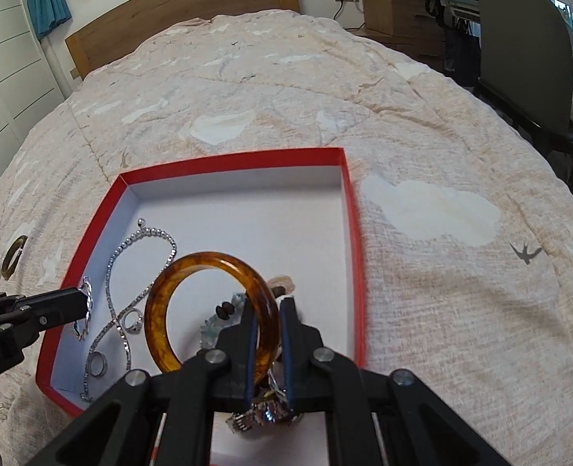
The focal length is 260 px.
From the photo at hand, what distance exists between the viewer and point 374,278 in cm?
14.5

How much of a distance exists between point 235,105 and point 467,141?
31.0 cm

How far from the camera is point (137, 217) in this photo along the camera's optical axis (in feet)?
0.72

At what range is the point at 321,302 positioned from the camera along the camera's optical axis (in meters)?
0.15

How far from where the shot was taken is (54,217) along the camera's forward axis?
248 mm

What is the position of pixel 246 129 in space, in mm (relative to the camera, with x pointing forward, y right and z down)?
(281, -45, -119)

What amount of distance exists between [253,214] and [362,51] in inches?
18.33

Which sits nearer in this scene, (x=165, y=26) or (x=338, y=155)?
(x=338, y=155)

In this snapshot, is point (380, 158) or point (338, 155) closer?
point (338, 155)

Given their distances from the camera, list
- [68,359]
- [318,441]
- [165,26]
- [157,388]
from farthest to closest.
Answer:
[165,26] > [68,359] > [318,441] > [157,388]

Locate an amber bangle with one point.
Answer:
(171,286)

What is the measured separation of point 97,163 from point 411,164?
41.9 cm

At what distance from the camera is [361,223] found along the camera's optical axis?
0.17 m

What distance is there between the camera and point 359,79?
345mm

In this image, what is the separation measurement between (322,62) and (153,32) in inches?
57.12

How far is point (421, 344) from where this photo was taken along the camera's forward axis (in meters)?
0.12

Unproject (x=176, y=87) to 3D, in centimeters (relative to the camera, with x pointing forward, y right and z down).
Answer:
(49.4, -24.8, -33.7)

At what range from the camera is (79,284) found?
0.15 meters
